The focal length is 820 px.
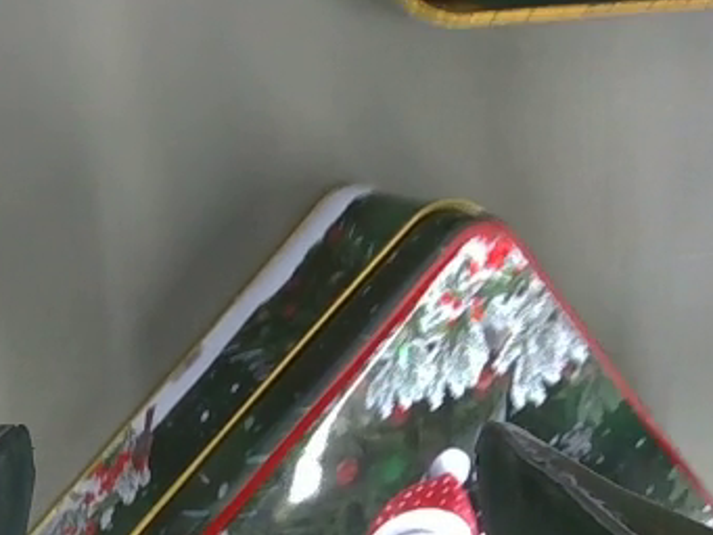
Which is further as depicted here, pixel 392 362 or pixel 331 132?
pixel 331 132

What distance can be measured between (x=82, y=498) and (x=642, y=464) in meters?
0.146

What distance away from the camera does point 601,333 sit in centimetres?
30.0

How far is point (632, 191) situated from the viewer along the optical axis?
0.292m

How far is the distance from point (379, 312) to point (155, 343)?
2.78 inches

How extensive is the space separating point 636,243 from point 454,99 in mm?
94

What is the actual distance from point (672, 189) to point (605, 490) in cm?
21.2

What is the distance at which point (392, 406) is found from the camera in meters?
0.178

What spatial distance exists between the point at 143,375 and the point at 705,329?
0.220m

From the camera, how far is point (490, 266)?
183 millimetres

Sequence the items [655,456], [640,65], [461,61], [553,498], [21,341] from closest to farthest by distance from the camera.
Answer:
[553,498] < [21,341] < [655,456] < [461,61] < [640,65]

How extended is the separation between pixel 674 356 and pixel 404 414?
0.587 ft

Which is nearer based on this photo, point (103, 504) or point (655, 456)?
point (103, 504)

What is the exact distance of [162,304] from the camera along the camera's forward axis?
0.214 m

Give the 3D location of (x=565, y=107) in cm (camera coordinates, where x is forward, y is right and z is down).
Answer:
(26.9, 6.4, -4.9)

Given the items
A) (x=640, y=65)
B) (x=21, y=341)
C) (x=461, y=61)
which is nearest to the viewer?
(x=21, y=341)

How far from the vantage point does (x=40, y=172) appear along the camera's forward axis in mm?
192

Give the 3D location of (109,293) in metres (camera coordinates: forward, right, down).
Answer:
(0.206, -0.064, 0.007)

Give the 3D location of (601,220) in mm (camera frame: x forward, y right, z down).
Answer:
(288, 81, -15)

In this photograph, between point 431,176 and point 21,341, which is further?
point 431,176

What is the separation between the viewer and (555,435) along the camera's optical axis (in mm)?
202

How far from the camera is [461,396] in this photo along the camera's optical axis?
0.186m

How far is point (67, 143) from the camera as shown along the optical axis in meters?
0.194
